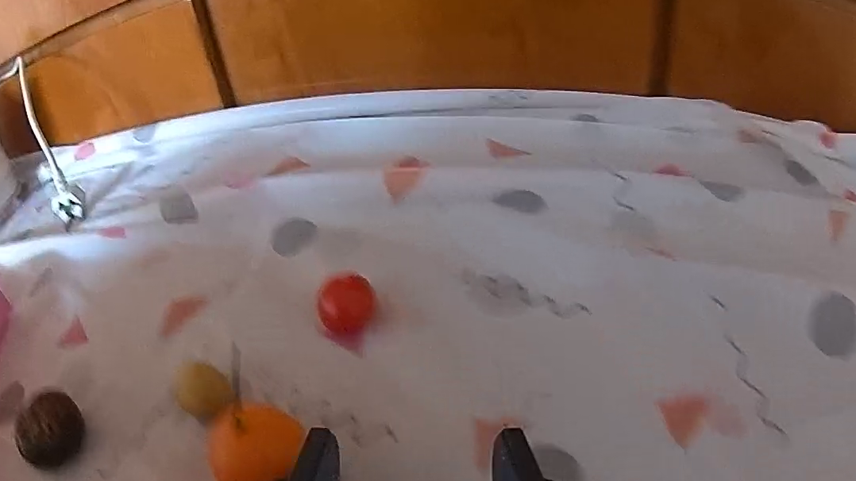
[request] Would it be wrong to deny that the dark round fruit at column 52, row 425 is to the right of the small yellow fruit at column 202, row 389, from the camera's perspective?
[reply] no
[request] Were the small yellow fruit at column 202, row 389 exchanged with an item placed at the very middle of the picture, in which direction, left or right, would the small yellow fruit at column 202, row 389 be carried?
[reply] right
[request] Tap the dark round fruit at column 52, row 425 on its right side, camera view. Does the dark round fruit at column 52, row 425 end up farther or closer, relative to the red tomato at column 347, row 299?
[reply] farther
